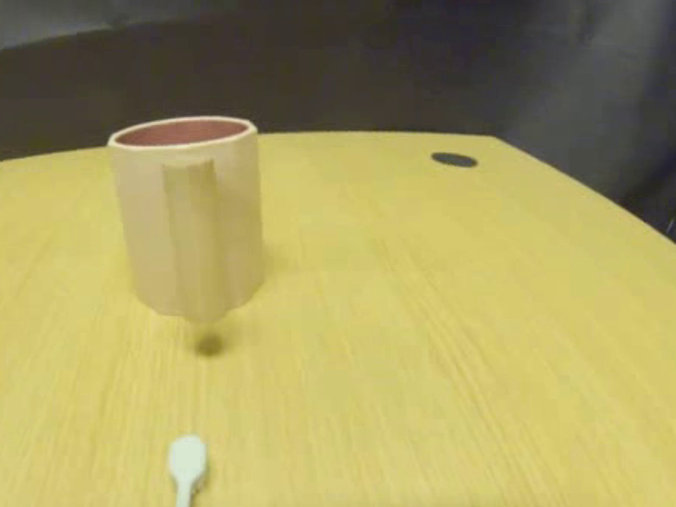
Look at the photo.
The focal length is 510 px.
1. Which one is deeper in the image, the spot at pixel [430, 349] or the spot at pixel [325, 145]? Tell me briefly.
The spot at pixel [325, 145] is the more distant one.
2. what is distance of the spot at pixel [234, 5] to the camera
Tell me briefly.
The camera is 541 mm from the spot at pixel [234, 5].
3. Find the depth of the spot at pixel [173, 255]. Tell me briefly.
Approximately 243 mm.
